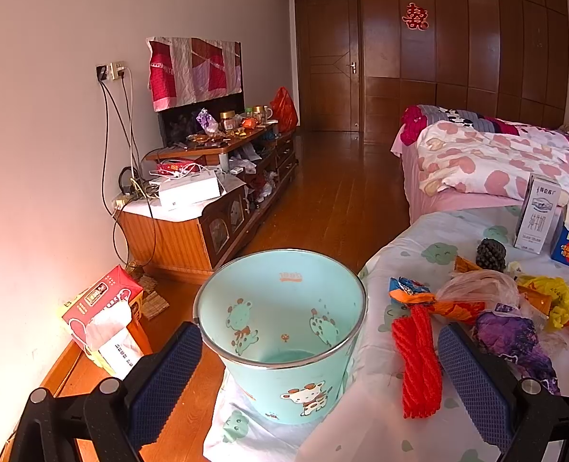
Is the tissue box near (x=104, y=311) less than 48 centimeters away from where the picture was taken?

no

Is pixel (x=559, y=348) set back farther from the camera than pixel (x=224, y=246)?

no

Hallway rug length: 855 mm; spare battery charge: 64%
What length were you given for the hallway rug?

855 mm

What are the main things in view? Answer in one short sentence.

I can see a mint green bucket, a bed, a wooden cabinet, a covered TV, a door, boxes and some colourful packages.

how far apart the tissue box near (x=104, y=311) and the mint green bucket near (x=281, y=335)
(Unit: cm)

roughly 71.2 centimeters

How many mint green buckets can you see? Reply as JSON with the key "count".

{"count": 1}

Estimate the distance between the camera and the mint green bucket near (x=281, y=335). (Unit: cm)

roughly 53.3 centimeters

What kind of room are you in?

A bedroom

